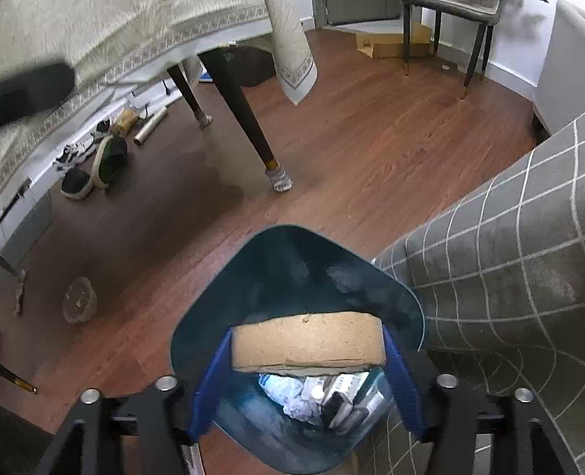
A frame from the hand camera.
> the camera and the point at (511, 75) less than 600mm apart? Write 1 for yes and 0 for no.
0
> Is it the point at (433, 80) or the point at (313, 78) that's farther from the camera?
The point at (433, 80)
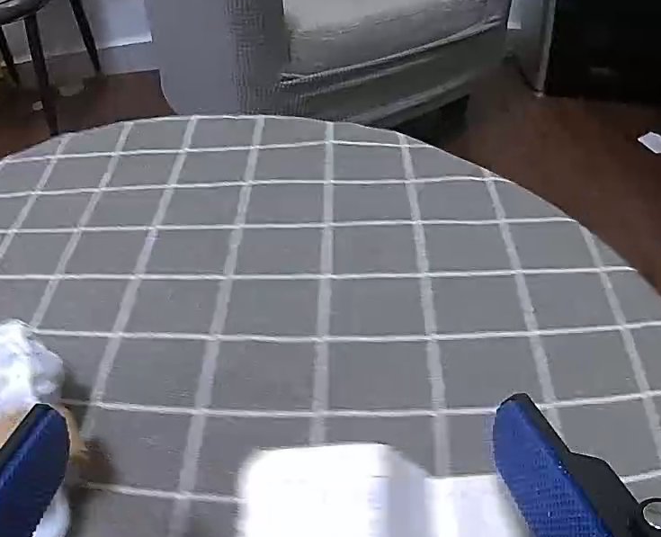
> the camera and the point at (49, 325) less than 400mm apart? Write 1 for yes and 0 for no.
1
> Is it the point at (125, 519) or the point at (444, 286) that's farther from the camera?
The point at (444, 286)
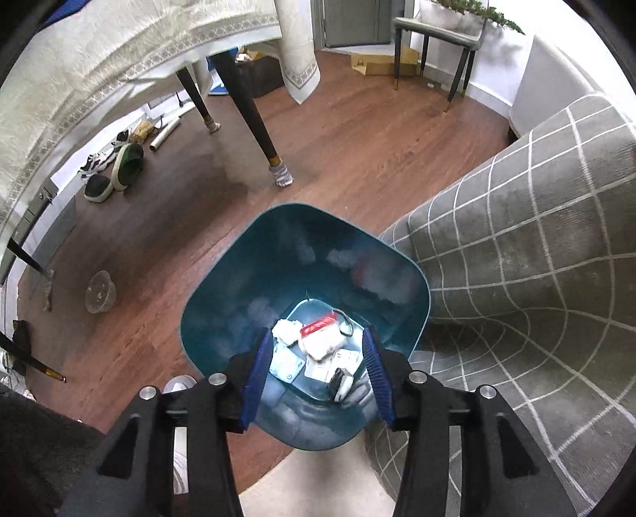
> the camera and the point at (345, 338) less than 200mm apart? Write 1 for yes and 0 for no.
0
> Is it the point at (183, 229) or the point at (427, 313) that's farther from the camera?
The point at (183, 229)
